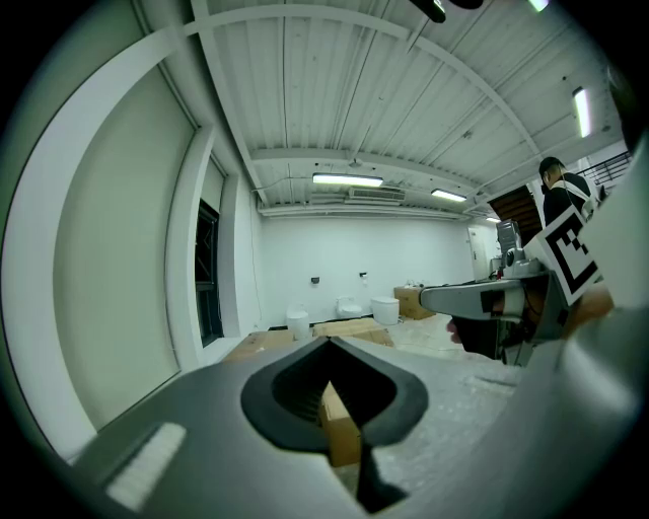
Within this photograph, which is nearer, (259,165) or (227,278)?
(227,278)

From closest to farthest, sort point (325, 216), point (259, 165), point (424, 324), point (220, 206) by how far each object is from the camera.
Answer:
point (220, 206) < point (259, 165) < point (424, 324) < point (325, 216)

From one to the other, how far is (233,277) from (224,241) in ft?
1.428

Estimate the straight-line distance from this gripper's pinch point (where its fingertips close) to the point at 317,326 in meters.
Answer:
1.133

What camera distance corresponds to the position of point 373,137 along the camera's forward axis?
162.4 centimetres

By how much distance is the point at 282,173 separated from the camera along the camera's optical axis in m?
2.222

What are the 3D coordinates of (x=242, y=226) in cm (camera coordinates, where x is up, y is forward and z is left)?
(46.9, 191.2, 112.9)

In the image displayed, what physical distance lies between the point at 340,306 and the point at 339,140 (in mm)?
2634

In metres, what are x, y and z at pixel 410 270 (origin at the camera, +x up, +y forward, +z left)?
(-0.219, 3.327, -1.982)

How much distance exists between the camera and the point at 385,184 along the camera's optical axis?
2.625 m

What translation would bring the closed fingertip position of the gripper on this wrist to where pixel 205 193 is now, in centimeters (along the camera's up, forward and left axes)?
(75.0, 114.4, 124.1)

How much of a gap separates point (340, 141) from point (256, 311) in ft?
8.830

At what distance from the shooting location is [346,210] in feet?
9.613

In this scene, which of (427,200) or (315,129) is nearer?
(315,129)

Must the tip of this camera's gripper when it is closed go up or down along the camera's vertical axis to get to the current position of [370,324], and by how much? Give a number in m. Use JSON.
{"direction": "down", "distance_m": 0.436}

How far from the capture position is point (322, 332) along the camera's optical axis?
103.1 centimetres

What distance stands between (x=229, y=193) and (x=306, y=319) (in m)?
2.185

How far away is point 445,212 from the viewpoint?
10.785ft

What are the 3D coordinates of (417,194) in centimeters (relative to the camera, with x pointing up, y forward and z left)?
(148.5, 294.3, -202.9)

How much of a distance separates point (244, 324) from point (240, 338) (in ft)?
0.623

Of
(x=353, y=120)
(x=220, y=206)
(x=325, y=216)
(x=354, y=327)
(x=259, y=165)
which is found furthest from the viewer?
(x=325, y=216)

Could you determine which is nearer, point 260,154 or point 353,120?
point 353,120

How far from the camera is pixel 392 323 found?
2.566 metres

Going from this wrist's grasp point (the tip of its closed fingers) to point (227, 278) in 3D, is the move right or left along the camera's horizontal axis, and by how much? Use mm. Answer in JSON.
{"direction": "left", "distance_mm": 1119}

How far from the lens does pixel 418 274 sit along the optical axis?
10.995ft

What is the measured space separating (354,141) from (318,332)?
2173 millimetres

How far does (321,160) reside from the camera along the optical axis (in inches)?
72.01
